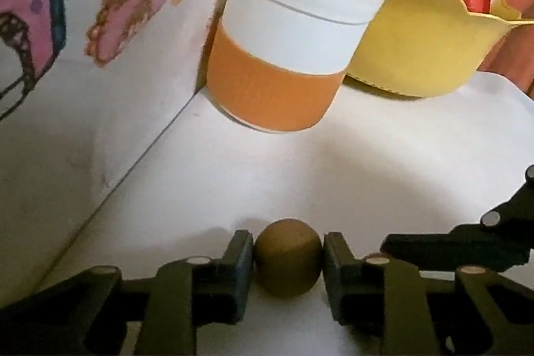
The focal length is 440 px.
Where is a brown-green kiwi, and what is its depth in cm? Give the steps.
Pixel: (289, 256)
Edges: (288, 218), (288, 299)
Size in pixels = 299 - 218 = 81 px
Physical size: about 3.0 cm
Depth = focal length * physical size / size in pixels = 440 * 3.0 / 81 = 16.3 cm
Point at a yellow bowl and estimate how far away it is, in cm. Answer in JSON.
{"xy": [423, 58], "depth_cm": 29.1}
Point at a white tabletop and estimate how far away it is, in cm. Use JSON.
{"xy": [376, 163], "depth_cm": 25.6}
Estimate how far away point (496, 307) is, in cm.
7.6
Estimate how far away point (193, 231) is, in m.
0.172
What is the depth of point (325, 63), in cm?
22.4
